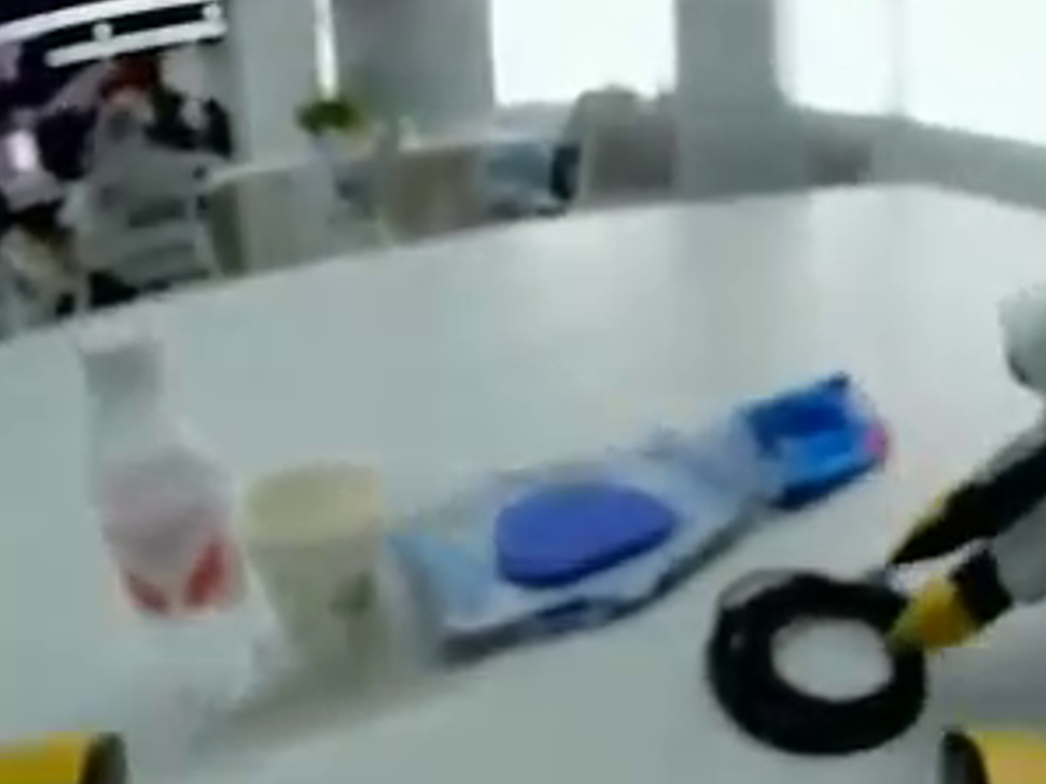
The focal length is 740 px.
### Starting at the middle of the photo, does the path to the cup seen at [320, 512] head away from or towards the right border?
away from

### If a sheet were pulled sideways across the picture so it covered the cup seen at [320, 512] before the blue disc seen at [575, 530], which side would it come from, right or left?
left

